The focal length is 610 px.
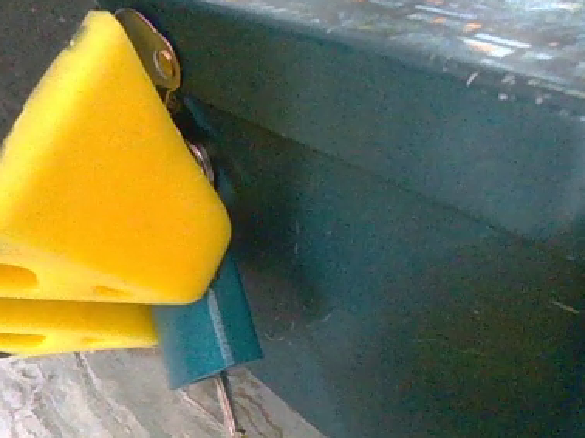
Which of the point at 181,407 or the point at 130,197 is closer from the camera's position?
the point at 130,197

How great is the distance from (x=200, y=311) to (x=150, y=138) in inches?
1.22

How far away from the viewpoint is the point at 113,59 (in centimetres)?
6.8

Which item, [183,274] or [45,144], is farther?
[183,274]

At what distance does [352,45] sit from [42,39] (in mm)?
33

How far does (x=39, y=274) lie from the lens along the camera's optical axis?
71 mm

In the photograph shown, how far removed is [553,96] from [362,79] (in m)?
0.021

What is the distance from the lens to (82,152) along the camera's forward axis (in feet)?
0.218

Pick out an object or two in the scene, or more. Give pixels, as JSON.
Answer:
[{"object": "key", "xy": [231, 412]}, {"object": "padlock", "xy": [155, 47]}]

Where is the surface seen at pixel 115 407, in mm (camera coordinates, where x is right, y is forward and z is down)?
(-52, 173, 56)

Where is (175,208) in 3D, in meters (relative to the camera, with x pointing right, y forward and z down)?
(-0.016, 0.081, -0.001)

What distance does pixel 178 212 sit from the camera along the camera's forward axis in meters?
0.082

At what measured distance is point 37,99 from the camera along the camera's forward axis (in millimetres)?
62

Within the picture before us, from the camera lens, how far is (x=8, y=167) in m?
0.059

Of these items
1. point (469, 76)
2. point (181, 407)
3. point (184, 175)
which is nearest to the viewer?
point (469, 76)

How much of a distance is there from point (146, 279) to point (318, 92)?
0.109 feet

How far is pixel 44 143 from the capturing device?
0.204 ft

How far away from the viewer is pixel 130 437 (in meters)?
0.165
